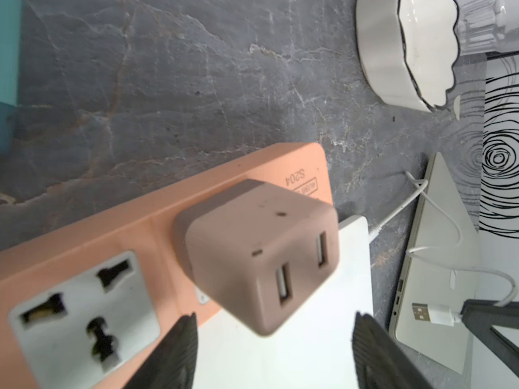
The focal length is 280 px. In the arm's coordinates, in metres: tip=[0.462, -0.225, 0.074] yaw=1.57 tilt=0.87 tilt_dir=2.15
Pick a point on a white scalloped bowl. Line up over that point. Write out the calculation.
White scalloped bowl: at (419, 18)
Spot straight below the gripper: (216, 292)
Gap right in the image ≈ 0.255 m
Gap up in the image ≈ 0.187 m
Image right, in the arm's axes = (cos(yaw), sin(yaw)) = (cos(1.57), sin(1.57)) = (0.001, 1.000)
Image up, in the arm's axes = (-sin(yaw), cos(yaw)) = (-1.000, 0.001)
Move = gap right · image right + gap up · image up = 0.255 · (0.001, 1.000) + 0.187 · (-1.000, 0.001) = (-0.187, 0.255) m
New position = tip + move = (0.462, -0.225) + (-0.187, 0.255) = (0.275, 0.030) m
Distance to move = √((-0.187)² + 0.255²) = 0.316 m
Lined up before moving (within 0.02 m)? 0.316 ≥ 0.02, so no
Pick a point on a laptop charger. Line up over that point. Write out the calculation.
Laptop charger: at (262, 243)
Spot straight below the gripper: (216, 292)
Gap right in the image ≈ -0.014 m, ignoring height (the point only appears right of the landing spot because of the viewpoint)
Gap up in the image ≈ 0.032 m
Image right, in the arm's axes = (cos(yaw), sin(yaw)) = (cos(1.57), sin(1.57)) = (0.001, 1.000)
Image up, in the arm's axes = (-sin(yaw), cos(yaw)) = (-1.000, 0.001)
Move = gap right · image right + gap up · image up = -0.014 · (0.001, 1.000) + 0.032 · (-1.000, 0.001) = (-0.032, -0.014) m
New position = tip + move = (0.462, -0.225) + (-0.032, -0.014) = (0.430, -0.239) m
Distance to move = √((-0.032)² + (-0.014)²) = 0.035 m
Lined up before moving (within 0.02 m)? 0.035 ≥ 0.02, so no
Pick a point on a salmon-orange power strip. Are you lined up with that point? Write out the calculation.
Salmon-orange power strip: at (133, 226)
Spot straight below the gripper: (216, 292)
Gap right in the image ≈ -0.032 m
Gap up in the image ≈ 0.032 m
Image right, in the arm's axes = (cos(yaw), sin(yaw)) = (cos(1.57), sin(1.57)) = (0.001, 1.000)
Image up, in the arm's axes = (-sin(yaw), cos(yaw)) = (-1.000, 0.001)
Move = gap right · image right + gap up · image up = -0.032 · (0.001, 1.000) + 0.032 · (-1.000, 0.001) = (-0.032, -0.032) m
New position = tip + move = (0.462, -0.225) + (-0.032, -0.032) = (0.430, -0.257) m
Distance to move = √((-0.032)² + (-0.032)²) = 0.045 m
Lined up (within 0.02 m)? 0.045 ≥ 0.02, so no
